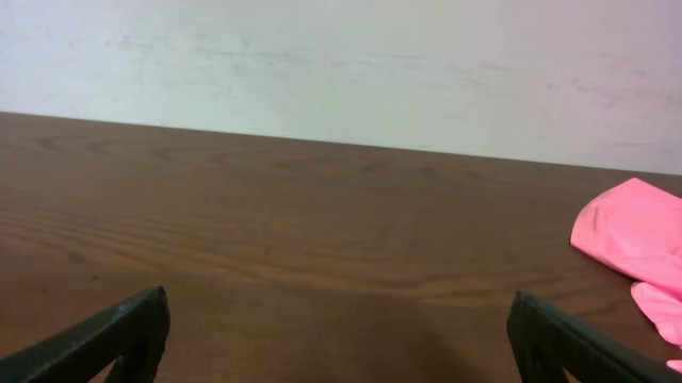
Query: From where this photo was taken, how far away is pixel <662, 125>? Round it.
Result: I'd say 55 cm.
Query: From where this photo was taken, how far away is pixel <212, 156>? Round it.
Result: I'd say 54 cm.
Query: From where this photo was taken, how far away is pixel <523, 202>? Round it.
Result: I'd say 48 cm.
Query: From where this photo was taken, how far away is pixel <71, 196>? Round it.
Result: I'd say 42 cm.
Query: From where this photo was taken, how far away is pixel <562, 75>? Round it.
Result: I'd say 53 cm.
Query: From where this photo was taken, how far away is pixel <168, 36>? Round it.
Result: I'd say 56 cm.
